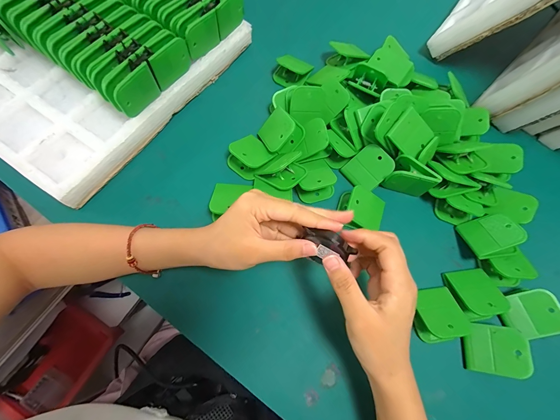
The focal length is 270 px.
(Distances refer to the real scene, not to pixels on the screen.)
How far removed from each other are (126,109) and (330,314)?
13.11 inches

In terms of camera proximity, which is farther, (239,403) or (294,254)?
(239,403)

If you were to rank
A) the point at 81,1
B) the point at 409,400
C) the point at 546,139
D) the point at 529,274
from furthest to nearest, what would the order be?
1. the point at 546,139
2. the point at 81,1
3. the point at 529,274
4. the point at 409,400

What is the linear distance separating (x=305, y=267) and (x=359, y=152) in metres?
0.164

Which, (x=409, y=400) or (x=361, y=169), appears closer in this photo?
(x=409, y=400)

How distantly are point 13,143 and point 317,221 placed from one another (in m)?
0.366

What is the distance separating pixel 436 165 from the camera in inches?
13.26

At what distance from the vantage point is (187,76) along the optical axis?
14.11 inches

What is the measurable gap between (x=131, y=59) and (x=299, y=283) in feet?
1.043

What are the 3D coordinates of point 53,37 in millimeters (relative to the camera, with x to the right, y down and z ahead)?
(-264, -200, 312)

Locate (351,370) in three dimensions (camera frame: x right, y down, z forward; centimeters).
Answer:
(7.4, 16.7, 27.8)

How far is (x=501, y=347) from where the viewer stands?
277mm

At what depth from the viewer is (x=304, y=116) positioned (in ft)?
1.197

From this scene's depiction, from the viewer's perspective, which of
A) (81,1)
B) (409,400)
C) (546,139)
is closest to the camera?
(409,400)

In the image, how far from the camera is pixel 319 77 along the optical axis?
39.7cm

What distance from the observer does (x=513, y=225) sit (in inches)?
12.17

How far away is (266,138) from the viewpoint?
350mm

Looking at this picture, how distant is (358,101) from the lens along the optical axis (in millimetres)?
377

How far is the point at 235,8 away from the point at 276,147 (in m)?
0.215

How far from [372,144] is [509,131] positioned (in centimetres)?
21.9

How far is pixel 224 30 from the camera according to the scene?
383 mm

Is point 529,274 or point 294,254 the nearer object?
point 294,254

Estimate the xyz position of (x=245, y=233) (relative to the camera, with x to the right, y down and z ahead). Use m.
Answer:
(-0.030, 0.020, 0.233)
